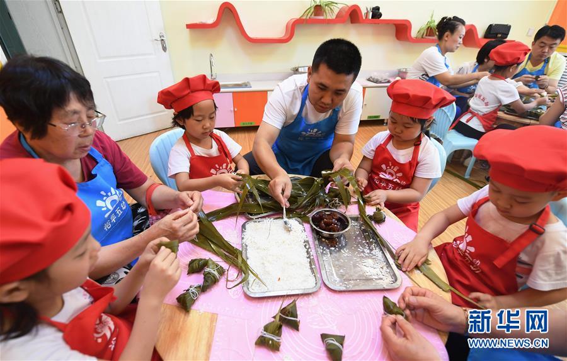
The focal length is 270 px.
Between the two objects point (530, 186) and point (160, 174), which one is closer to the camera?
point (530, 186)

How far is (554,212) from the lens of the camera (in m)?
1.25

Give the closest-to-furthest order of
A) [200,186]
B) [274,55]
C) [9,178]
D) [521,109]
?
[9,178] < [200,186] < [521,109] < [274,55]

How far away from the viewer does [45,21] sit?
333 centimetres

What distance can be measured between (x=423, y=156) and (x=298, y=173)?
1035mm

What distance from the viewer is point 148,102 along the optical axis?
4.37 meters

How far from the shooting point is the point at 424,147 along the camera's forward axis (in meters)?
1.69

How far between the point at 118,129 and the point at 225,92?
5.72 feet

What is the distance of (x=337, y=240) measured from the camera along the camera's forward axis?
1224 mm

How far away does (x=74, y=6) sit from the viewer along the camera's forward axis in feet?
11.1

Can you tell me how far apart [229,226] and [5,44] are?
9.13ft

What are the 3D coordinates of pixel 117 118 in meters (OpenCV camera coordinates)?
(-2.53, -0.95, 4.18)

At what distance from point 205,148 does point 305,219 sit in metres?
0.89

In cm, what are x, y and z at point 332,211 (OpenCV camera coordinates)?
(24, 15, 137)

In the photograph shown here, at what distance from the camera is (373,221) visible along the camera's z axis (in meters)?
1.35

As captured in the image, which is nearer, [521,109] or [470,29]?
[521,109]

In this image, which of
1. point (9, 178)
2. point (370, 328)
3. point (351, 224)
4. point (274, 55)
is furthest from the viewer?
point (274, 55)

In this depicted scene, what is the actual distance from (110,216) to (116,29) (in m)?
3.64

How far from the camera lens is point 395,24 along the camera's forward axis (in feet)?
15.7

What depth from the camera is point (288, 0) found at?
432cm

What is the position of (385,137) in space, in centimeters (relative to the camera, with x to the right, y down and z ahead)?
(68, -29, 182)

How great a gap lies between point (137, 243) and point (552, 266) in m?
1.55

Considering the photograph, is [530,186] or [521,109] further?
[521,109]
